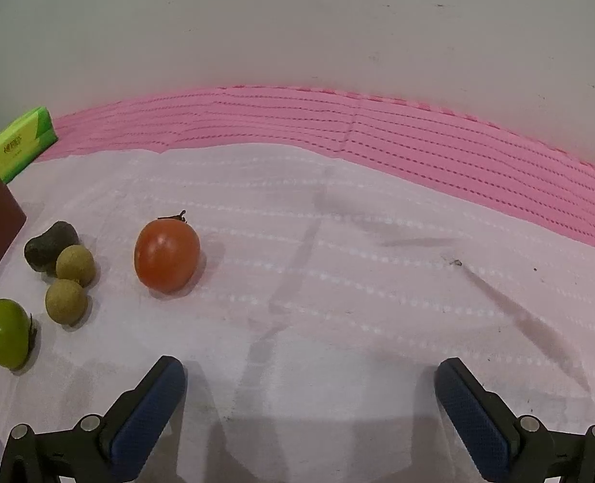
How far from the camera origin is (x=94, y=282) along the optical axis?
0.140m

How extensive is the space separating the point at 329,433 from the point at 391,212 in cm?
11.5

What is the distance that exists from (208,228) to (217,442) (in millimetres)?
111

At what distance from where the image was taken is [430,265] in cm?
13.3

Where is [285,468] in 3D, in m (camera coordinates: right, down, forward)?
(-0.005, 0.077, 0.080)

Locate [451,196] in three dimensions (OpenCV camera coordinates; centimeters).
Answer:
(10.4, -3.3, 18.1)

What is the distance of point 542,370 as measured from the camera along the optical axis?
95mm

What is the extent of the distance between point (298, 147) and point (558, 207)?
22.1cm

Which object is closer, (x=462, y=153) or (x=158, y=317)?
(x=158, y=317)

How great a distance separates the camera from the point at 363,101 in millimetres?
278

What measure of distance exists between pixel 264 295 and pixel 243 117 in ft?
0.634

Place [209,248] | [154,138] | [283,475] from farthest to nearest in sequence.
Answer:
[154,138]
[209,248]
[283,475]

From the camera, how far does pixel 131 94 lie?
0.348 meters

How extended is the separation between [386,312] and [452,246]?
0.052 metres

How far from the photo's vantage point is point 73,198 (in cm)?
19.8

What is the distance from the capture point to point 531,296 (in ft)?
0.401

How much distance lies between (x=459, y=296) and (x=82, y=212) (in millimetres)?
253

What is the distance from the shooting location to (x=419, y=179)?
0.192m

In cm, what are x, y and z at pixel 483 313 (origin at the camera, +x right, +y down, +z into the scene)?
(8.6, 3.2, 11.6)

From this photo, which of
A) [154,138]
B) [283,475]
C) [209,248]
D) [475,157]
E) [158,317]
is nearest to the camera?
[283,475]

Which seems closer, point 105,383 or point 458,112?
point 105,383

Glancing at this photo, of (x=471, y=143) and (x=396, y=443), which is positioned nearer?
(x=396, y=443)

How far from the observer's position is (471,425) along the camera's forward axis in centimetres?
6.6
